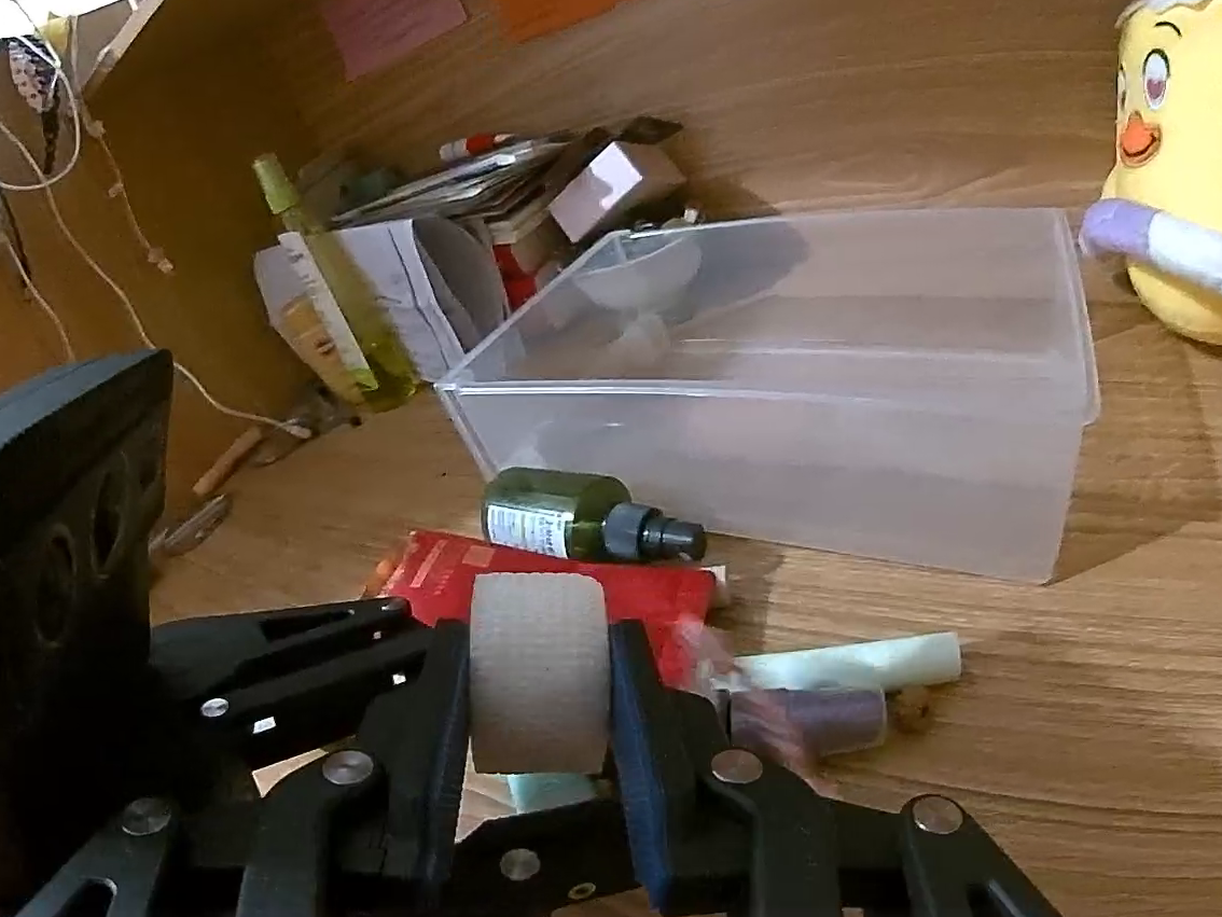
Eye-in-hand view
Hey, how wide's the dark green bottle? [inches] Format: JSON
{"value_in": 1.3}
Using depth, how far is the dark green bottle seen at column 546, row 513 from the red packet seen at column 439, row 567? [inches] Format: JSON
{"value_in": 1.8}
What's the camera depth reading for the dark green bottle? [inches] Format: JSON
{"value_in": 10.2}
